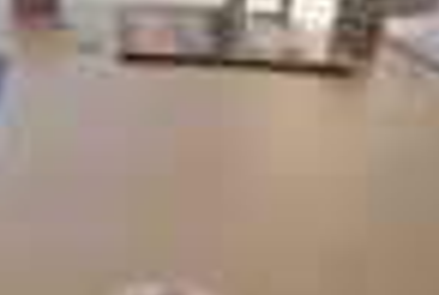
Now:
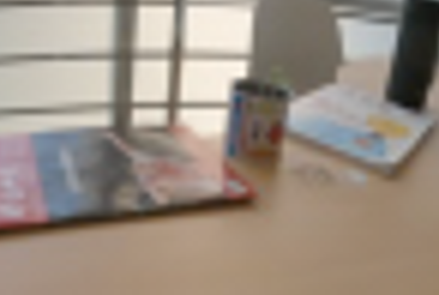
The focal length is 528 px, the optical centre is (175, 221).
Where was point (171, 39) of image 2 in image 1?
out of view
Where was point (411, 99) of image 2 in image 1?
out of view
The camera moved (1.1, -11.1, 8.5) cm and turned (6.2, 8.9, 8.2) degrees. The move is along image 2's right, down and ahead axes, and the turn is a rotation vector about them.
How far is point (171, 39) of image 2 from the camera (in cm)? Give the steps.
Match in image 1: out of view, so can't triangulate
Estimated depth ≈ 186.3 cm
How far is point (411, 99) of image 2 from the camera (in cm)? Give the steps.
Match in image 1: out of view, so can't triangulate
Estimated depth ≈ 86.1 cm
